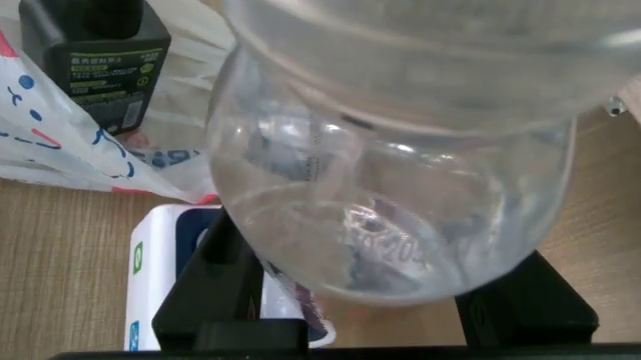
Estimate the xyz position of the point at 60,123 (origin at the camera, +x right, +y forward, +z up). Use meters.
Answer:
(-0.120, 0.150, 0.026)

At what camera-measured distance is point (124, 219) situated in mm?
219

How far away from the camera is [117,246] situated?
0.210 metres

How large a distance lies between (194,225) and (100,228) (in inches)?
3.10

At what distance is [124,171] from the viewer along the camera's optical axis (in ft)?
0.559

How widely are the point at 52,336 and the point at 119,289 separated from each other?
0.121ft

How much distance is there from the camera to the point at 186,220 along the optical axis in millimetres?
179

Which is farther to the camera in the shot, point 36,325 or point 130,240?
point 130,240

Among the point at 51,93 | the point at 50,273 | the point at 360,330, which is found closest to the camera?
the point at 51,93

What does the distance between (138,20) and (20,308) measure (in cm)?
16.6

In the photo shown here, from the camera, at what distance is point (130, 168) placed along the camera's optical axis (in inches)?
6.70

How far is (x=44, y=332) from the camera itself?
0.559 feet

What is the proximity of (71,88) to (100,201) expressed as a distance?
0.075 metres

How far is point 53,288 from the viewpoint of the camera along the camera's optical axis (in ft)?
0.593

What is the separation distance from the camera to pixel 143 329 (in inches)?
6.62

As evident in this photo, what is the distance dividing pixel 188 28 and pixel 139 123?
0.116 meters

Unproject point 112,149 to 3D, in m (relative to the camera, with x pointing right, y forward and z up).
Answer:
(-0.104, 0.164, 0.015)

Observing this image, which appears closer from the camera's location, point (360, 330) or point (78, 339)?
point (78, 339)

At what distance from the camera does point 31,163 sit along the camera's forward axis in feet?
0.602

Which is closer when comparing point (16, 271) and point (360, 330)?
point (16, 271)

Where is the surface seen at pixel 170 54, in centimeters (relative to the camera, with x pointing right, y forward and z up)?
(-13.4, 29.5, 11.4)

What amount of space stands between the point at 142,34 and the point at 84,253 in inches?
5.34

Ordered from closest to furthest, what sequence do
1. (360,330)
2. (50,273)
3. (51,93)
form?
(51,93)
(50,273)
(360,330)
